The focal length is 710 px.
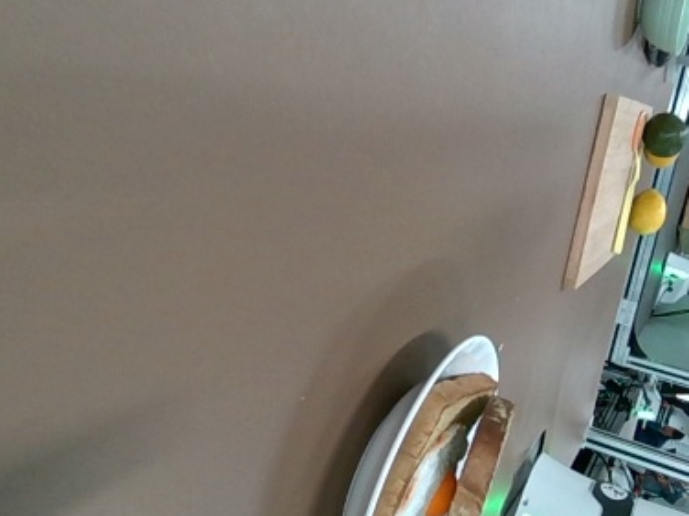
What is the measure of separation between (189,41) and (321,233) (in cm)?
11.6

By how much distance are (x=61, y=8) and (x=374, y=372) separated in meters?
0.274

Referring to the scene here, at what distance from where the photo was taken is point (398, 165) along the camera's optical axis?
1.200 ft

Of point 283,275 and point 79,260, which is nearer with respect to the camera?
point 79,260

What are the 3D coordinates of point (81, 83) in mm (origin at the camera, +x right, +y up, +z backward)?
(-67, 45, -192)

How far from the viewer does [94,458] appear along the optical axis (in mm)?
229

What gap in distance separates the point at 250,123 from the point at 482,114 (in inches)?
9.37

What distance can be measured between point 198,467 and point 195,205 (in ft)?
0.347

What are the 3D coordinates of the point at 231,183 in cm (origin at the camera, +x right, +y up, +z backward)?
(-3.8, 2.6, -25.3)

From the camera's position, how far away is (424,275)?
0.436 m

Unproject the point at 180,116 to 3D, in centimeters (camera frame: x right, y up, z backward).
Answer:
(-4.9, 4.3, -22.4)

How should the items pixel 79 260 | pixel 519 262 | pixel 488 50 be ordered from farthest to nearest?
pixel 519 262 > pixel 488 50 > pixel 79 260

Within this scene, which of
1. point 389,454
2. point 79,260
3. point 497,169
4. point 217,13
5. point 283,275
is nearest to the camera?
point 79,260

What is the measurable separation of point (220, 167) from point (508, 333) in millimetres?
473

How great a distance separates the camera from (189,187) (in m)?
0.236

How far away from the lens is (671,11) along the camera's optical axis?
79.8 cm

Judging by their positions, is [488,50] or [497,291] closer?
[488,50]

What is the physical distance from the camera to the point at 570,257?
0.837 m

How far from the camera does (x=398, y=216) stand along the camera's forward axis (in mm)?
382

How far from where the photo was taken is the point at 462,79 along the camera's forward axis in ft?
1.347

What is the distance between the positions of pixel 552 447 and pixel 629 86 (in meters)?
0.578

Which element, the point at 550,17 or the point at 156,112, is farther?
the point at 550,17

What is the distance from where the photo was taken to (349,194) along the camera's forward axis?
32.9 cm
